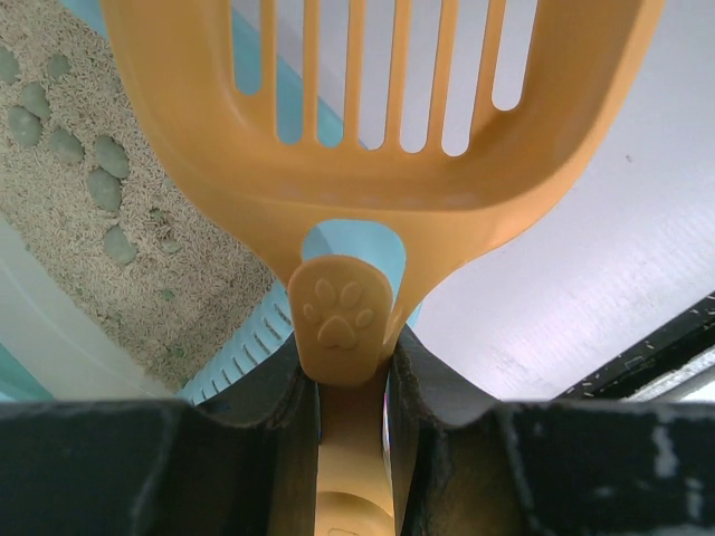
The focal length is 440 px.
Q: 0.048m — is the scoop at 375,179 closer than that to the camera? True or false?
A: False
Q: For pixel 13,314 and pixel 346,456, whose distance to the camera is larger? Reply in plain English.
A: Of pixel 13,314 and pixel 346,456, the camera is farther from pixel 13,314.
Q: What's the spatial distance between the scoop at 375,179 and pixel 334,449, in metres? Reply in plain English.
A: The Euclidean distance from the scoop at 375,179 to pixel 334,449 measures 0.070m.
